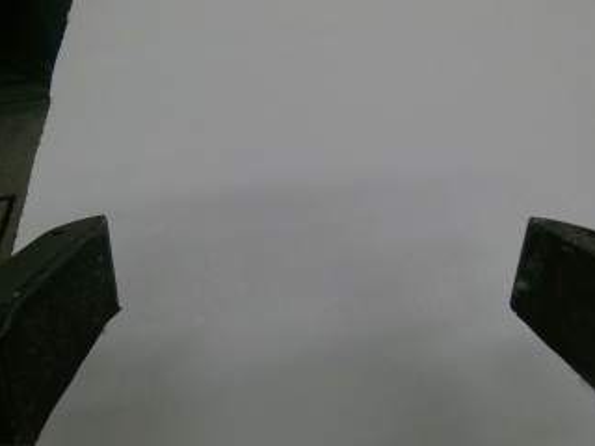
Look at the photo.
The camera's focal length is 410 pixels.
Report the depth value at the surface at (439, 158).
roughly 20.6 cm
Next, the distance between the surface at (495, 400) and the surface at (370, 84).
roughly 17.5 cm
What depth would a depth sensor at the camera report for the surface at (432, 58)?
roughly 25.5 cm
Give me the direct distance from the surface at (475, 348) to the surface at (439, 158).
roughly 9.8 cm
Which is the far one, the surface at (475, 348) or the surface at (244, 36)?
the surface at (244, 36)
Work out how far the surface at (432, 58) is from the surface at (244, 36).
roughly 12.1 cm
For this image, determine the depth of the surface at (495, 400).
roughly 13.4 cm
